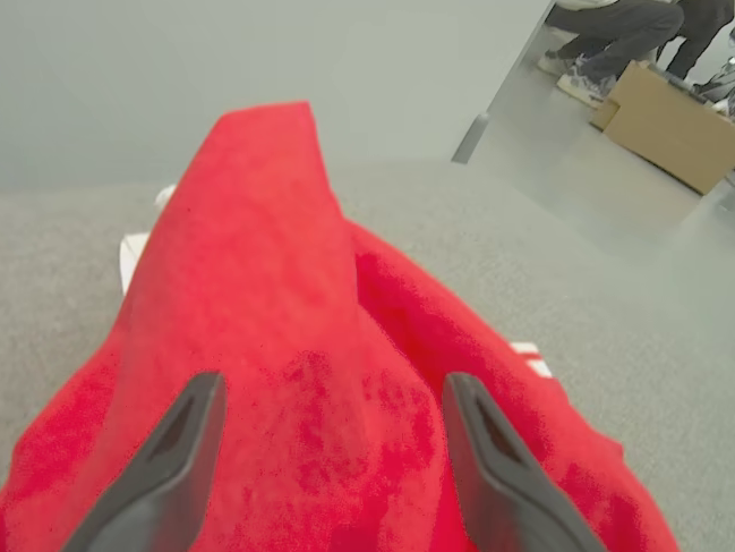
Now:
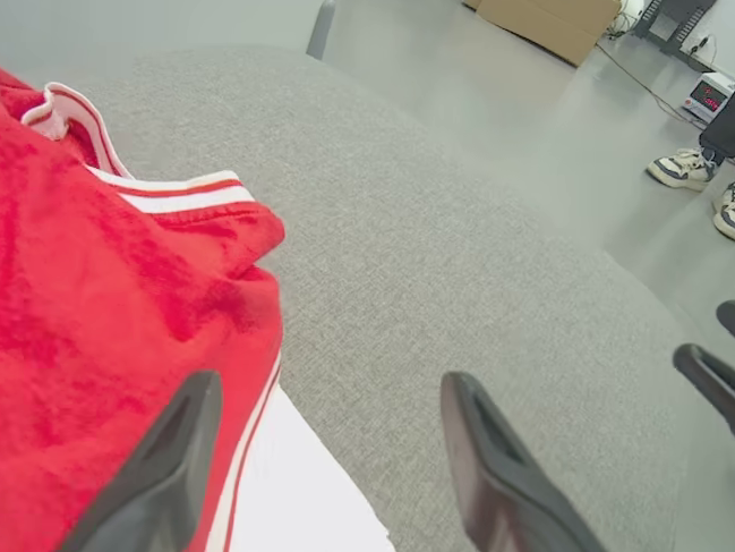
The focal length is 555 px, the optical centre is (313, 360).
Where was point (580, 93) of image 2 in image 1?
[702, 220]
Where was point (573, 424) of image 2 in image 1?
out of view
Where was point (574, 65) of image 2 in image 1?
[700, 193]
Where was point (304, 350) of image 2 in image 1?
hidden
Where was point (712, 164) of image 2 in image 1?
out of view
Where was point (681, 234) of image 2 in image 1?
out of view
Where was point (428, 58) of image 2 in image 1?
[554, 172]
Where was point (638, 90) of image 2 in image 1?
out of view
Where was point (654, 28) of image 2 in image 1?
out of view
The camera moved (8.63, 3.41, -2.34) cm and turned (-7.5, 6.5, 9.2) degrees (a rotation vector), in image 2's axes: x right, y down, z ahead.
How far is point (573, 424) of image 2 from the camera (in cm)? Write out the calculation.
Same point in image 1: out of view, so can't triangulate
Estimated depth ≈ 30.8 cm
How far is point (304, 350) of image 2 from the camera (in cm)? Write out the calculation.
Same point in image 1: hidden, so can't triangulate
Estimated depth ≈ 25.6 cm
